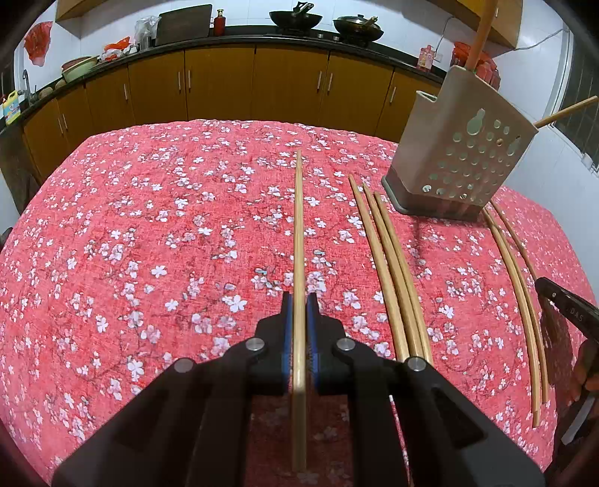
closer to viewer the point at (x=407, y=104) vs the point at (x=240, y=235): The point at (x=240, y=235).
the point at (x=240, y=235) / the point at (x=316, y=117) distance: 1.269 m.
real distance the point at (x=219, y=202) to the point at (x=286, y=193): 0.057 m.
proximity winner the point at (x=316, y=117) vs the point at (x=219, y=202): The point at (x=219, y=202).
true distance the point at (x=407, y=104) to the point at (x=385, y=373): 1.514 m.
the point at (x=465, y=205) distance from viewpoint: 0.198 m.
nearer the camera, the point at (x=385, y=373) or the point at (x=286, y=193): The point at (x=385, y=373).
